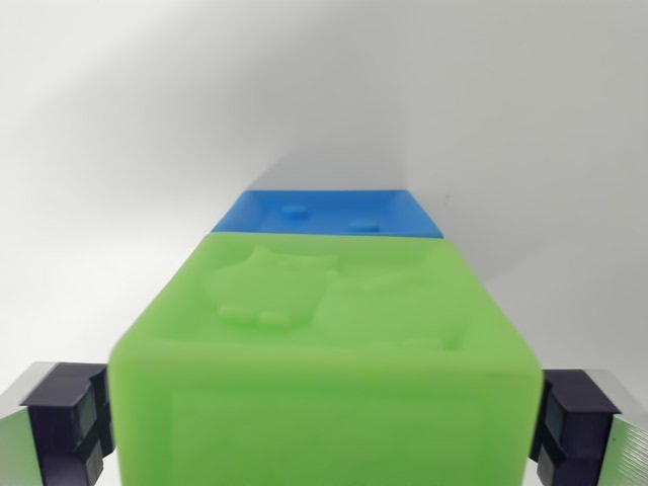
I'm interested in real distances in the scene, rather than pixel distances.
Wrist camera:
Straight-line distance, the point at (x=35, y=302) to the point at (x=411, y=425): 6 inches.
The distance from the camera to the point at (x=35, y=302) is 7 inches.
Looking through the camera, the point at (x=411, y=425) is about 3 inches away.
